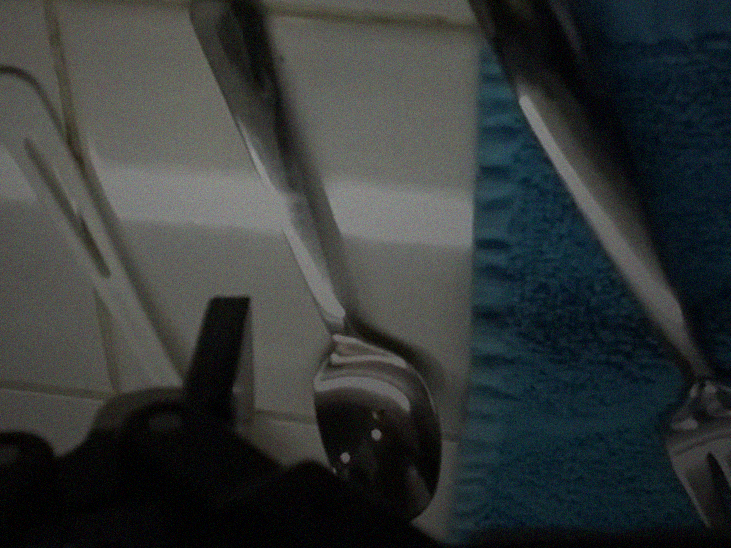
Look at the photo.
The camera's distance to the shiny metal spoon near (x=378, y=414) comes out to 218 millimeters.
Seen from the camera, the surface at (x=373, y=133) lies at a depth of 172 millimeters.
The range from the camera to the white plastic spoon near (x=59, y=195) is 191 millimeters.
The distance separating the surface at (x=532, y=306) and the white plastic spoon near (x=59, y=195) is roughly 101 millimeters.
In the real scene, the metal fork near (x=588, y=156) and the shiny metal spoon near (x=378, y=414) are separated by 86 millimeters, point to point.
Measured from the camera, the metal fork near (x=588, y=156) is 161 millimeters away.
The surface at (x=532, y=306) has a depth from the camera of 192 millimeters.
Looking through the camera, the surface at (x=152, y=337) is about 217 millimeters away.
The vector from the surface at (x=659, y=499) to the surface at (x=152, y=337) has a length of 128 millimeters.
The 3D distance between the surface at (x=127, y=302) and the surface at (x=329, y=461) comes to 63 millimeters.
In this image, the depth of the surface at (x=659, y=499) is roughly 229 millimeters.
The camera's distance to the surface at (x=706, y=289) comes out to 185 millimeters.
